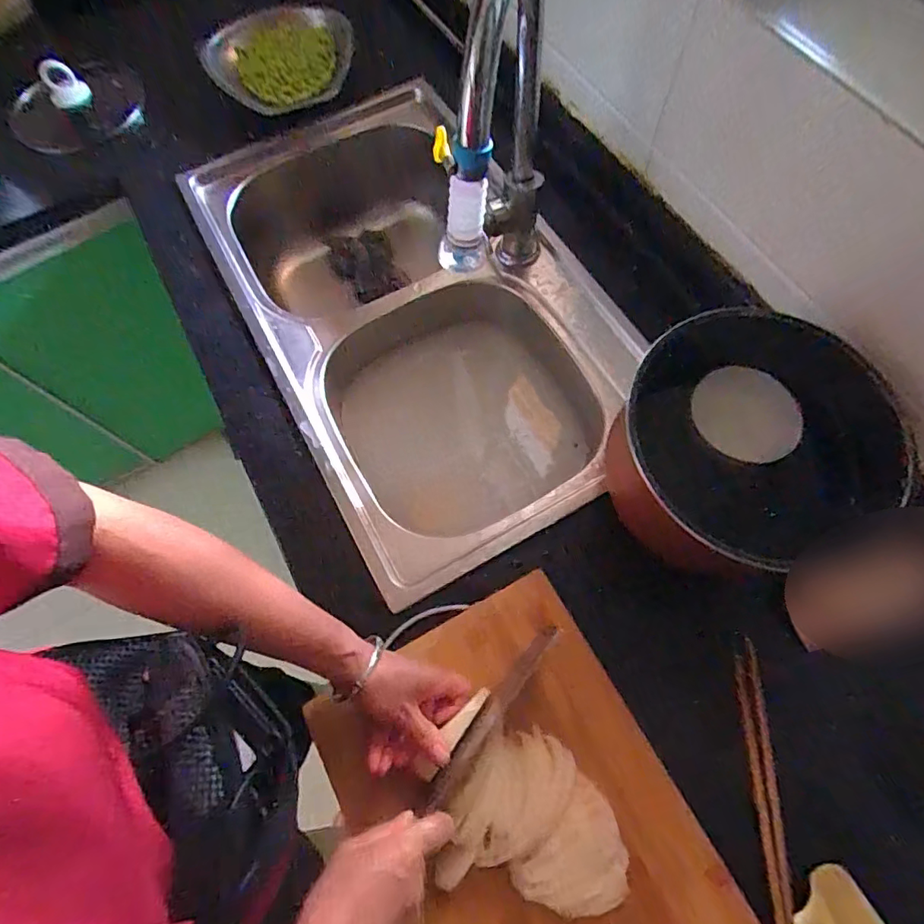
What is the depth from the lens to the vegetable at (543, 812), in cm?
43.0
